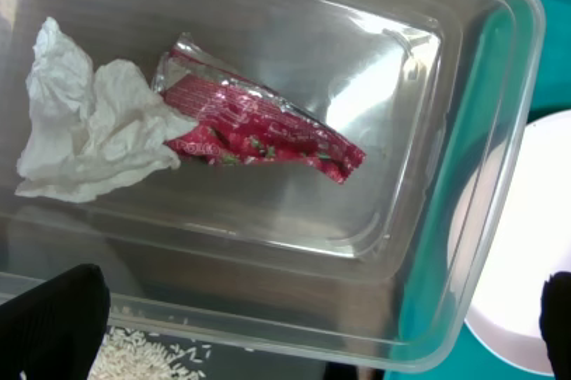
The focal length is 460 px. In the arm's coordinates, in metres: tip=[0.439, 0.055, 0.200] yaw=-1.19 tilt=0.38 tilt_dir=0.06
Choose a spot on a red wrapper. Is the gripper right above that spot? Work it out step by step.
Red wrapper: at (256, 129)
Where the gripper would land: (287, 159)
Gap right in the picture: about -0.019 m
Gap up in the picture: about 0.018 m
Picture right, in the arm's axes = (cos(yaw), sin(yaw)) = (cos(-1.19), sin(-1.19)) = (0.372, -0.928)
Picture up, in the arm's axes = (-sin(yaw), cos(yaw)) = (0.928, 0.372)
Move = gap right * picture right + gap up * picture up = -0.019 * (0.372, -0.928) + 0.018 * (0.928, 0.372) = (0.010, 0.024) m
Goal = tip + move = (0.439, 0.055) + (0.010, 0.024) = (0.449, 0.079) m
Length of the move = sqrt(0.010^2 + 0.024^2) = 0.026 m
Lined up (within 0.02 m)? 0.026 >= 0.02, so no
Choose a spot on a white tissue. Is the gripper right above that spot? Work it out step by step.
White tissue: at (105, 122)
Where the gripper would land: (287, 159)
Gap right in the picture: about -0.096 m
Gap up in the picture: about 0.022 m
Picture right, in the arm's axes = (cos(yaw), sin(yaw)) = (cos(-1.19), sin(-1.19)) = (0.372, -0.928)
Picture up, in the arm's axes = (-sin(yaw), cos(yaw)) = (0.928, 0.372)
Move = gap right * picture right + gap up * picture up = -0.096 * (0.372, -0.928) + 0.022 * (0.928, 0.372) = (-0.015, 0.097) m
Goal = tip + move = (0.439, 0.055) + (-0.015, 0.097) = (0.424, 0.152) m
Length of the move = sqrt((-0.015)^2 + 0.097^2) = 0.098 m
Lined up (within 0.02 m)? 0.098 >= 0.02, so no
